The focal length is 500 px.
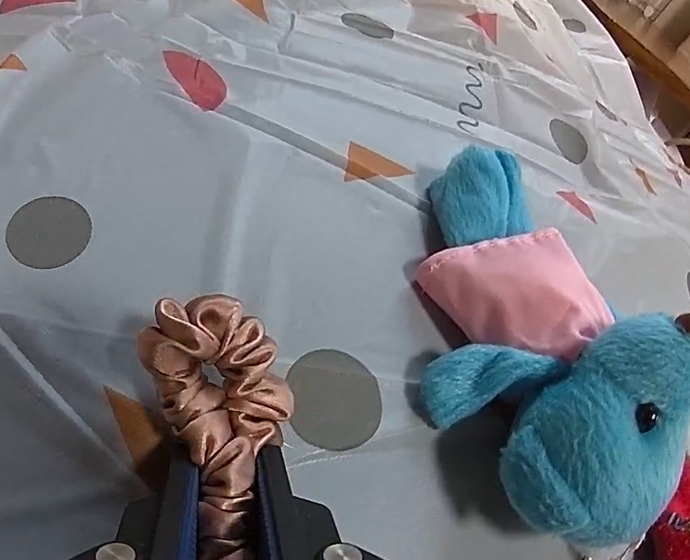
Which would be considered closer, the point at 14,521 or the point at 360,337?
the point at 14,521

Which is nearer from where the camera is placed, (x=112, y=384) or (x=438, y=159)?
(x=112, y=384)

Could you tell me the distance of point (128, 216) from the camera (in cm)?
14.7

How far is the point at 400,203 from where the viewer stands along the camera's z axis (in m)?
0.198

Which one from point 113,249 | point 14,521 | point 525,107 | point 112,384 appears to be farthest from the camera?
point 525,107

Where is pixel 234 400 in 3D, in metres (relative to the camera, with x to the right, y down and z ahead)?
(-0.026, 0.029, 0.116)

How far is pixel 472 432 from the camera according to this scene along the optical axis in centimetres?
15.6

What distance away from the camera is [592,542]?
11.7cm

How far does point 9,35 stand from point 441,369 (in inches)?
8.87

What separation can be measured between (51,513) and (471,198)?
17.5 cm

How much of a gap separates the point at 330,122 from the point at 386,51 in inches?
3.24

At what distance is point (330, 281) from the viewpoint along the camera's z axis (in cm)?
16.4

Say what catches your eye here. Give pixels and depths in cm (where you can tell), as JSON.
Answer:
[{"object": "brown scrunchie", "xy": [222, 387]}, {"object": "blue plush", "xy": [573, 412], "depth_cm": 12.2}]

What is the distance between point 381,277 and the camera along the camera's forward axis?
174mm

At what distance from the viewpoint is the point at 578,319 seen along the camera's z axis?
0.146m

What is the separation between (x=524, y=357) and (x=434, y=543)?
6.0cm

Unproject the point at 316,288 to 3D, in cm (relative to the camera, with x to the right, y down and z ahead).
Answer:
(-0.9, 0.3, 16.1)

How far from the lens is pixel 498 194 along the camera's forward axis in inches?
7.42
